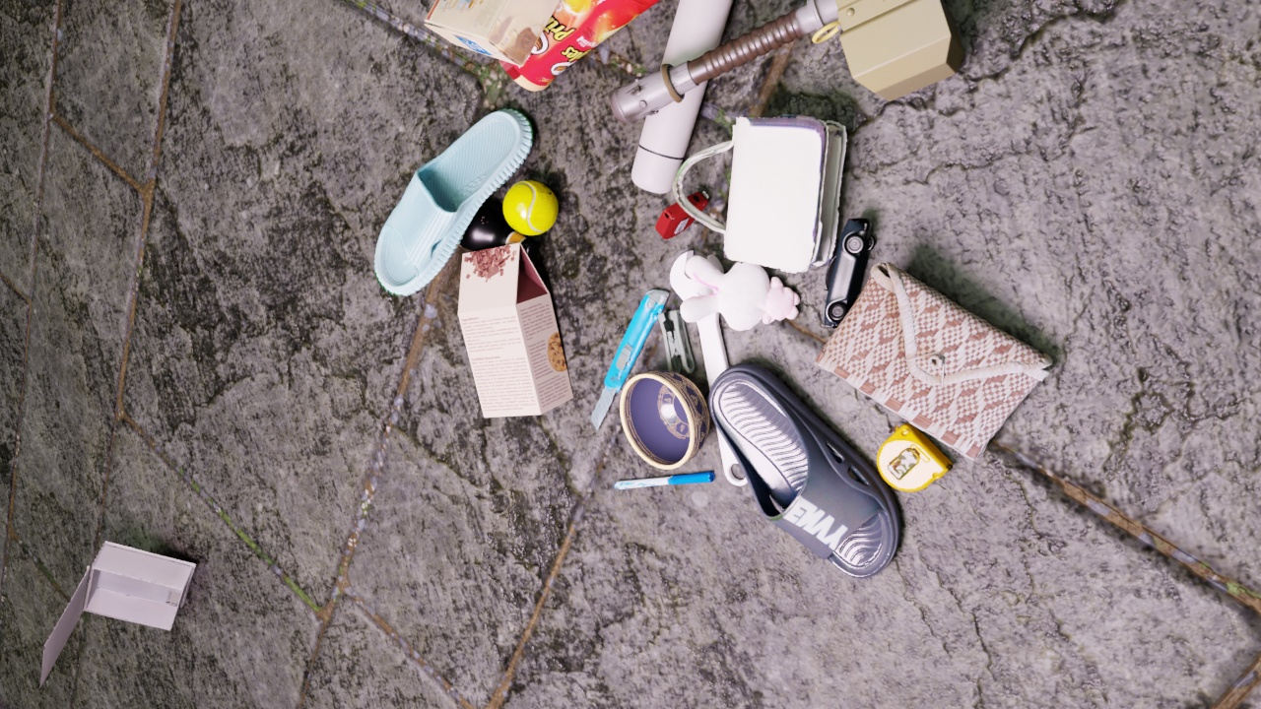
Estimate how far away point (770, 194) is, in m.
0.89
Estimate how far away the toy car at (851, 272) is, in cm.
90.4
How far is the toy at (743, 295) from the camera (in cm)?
96.8
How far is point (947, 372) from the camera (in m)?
0.83
